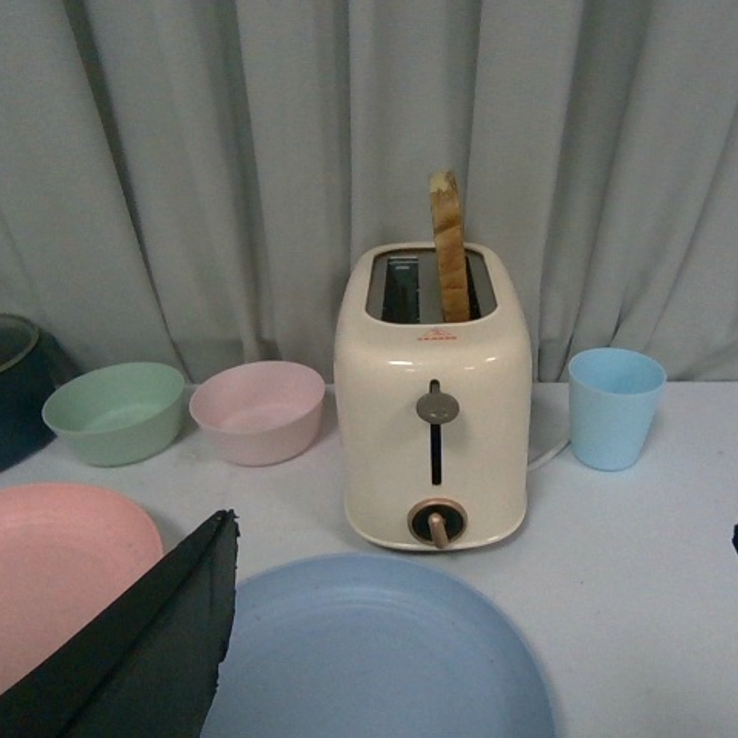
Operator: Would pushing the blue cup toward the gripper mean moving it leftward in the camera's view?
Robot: Yes.
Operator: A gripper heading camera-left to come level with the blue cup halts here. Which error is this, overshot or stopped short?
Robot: Overshot.
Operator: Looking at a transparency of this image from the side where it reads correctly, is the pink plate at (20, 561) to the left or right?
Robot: Left.
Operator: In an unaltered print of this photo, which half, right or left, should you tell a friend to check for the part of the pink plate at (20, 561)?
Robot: Left.
